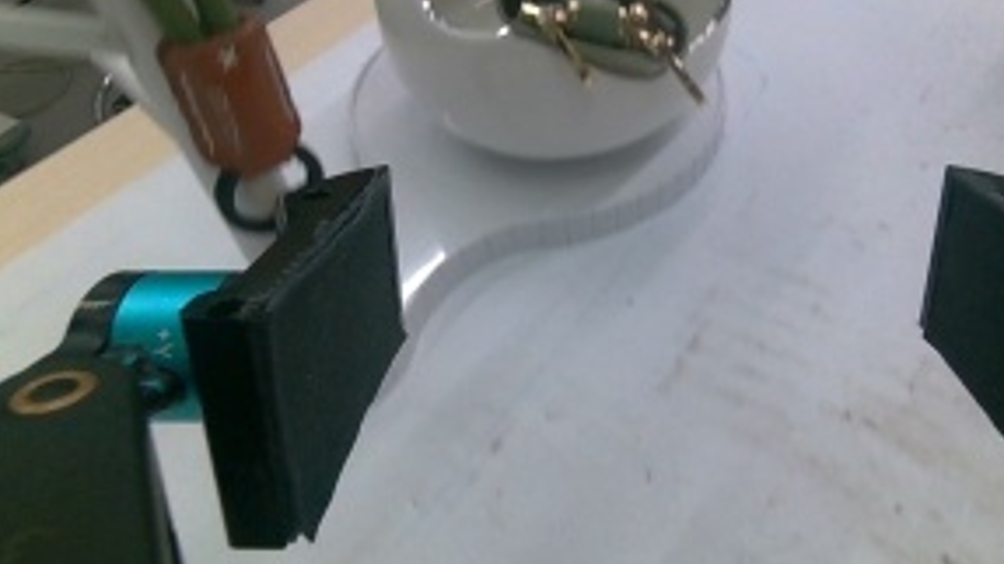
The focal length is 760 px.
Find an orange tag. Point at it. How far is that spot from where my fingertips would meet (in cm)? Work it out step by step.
Where the fingertips would meet: pixel (659, 257), depth ≈ 11.4 cm
Orange tag: pixel (232, 92), depth ≈ 16.6 cm
Forward = object depth - fingertip depth = 16.6 - 11.4 = 5.2 cm
Right of the fingertips ≈ -8.9 cm
Down from the fingertips ≈ -3.3 cm
Total distance = √(forward² + right² + down²) = √(5.2² + (-8.9)² + (-3.3)²) = 10.8 cm
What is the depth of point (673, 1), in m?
0.315
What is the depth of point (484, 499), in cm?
22.8
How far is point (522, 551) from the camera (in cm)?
21.7
